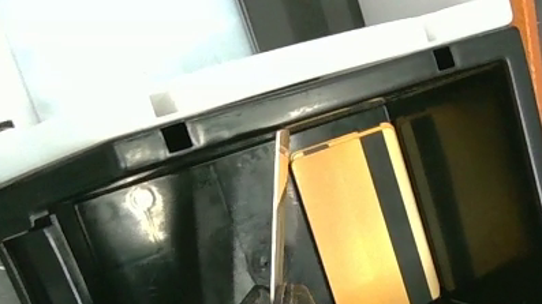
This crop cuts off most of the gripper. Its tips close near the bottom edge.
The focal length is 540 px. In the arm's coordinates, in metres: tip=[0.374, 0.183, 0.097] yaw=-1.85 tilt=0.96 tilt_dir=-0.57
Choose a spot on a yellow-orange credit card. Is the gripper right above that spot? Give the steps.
Yellow-orange credit card: at (351, 177)
Going straight down, the gripper lands at: (217, 278)
Error right in the image ≈ 0.064 m
Error up in the image ≈ 0.042 m
Image right, in the arm's axes = (cos(yaw), sin(yaw)) = (cos(-1.85), sin(-1.85)) = (-0.276, -0.961)
Image up, in the arm's axes = (-sin(yaw), cos(yaw)) = (0.961, -0.276)
Move = error right × image right + error up × image up = 0.064 × (-0.276, -0.961) + 0.042 × (0.961, -0.276) = (0.023, -0.073) m
Goal = tip + move = (0.374, 0.183) + (0.023, -0.073) = (0.397, 0.110) m
Length of the move = √(0.023² + (-0.073)²) = 0.077 m
Lined up (within 0.02 m)? 0.077 ≥ 0.02, so no
